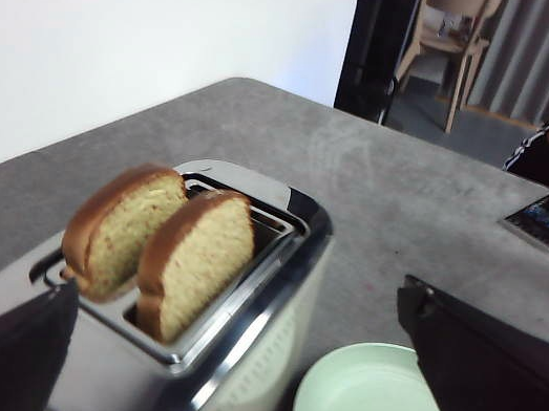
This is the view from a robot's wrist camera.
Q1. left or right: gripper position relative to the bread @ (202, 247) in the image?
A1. right

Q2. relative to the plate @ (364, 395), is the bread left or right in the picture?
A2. left

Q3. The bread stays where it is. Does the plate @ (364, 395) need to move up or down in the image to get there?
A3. up

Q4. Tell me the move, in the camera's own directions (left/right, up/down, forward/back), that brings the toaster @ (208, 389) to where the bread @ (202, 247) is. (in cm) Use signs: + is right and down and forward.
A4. [-0.7, -6.9, 4.6]

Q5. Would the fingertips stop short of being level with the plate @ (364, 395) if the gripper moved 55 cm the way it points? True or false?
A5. false

